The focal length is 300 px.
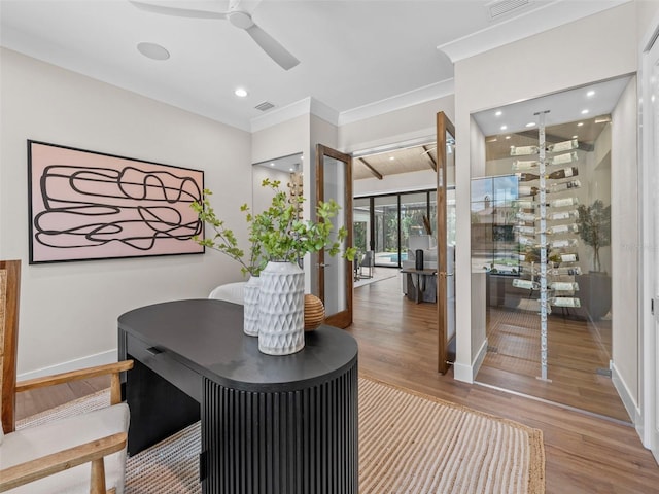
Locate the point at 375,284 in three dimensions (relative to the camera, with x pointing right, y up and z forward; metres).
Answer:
(1.20, -0.98, 7.79)

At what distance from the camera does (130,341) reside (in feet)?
4.95

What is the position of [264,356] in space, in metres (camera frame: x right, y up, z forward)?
(-0.24, -0.41, 1.10)

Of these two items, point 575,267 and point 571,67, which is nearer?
point 571,67

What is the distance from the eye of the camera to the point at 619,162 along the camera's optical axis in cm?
227

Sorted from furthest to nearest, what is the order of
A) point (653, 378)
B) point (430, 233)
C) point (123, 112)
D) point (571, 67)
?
point (430, 233), point (123, 112), point (571, 67), point (653, 378)

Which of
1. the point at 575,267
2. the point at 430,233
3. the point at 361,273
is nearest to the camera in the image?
the point at 575,267

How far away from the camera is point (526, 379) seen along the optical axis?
2615 millimetres

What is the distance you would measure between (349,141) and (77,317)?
3.61m

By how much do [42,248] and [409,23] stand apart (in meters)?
3.58

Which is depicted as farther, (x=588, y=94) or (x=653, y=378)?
(x=588, y=94)

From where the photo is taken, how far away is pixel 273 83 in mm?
3250

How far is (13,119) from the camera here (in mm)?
2457

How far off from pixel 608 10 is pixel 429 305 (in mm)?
4390

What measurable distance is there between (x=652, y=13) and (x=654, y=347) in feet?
6.24

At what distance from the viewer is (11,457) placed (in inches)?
41.9

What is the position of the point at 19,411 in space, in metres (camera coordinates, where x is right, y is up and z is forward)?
(-2.31, -1.22, 2.22)

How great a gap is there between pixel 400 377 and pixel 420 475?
1.12m

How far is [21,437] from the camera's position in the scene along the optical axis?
46.3 inches

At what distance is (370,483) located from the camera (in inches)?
60.8

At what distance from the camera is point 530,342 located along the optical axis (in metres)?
2.88

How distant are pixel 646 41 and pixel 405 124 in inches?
80.6
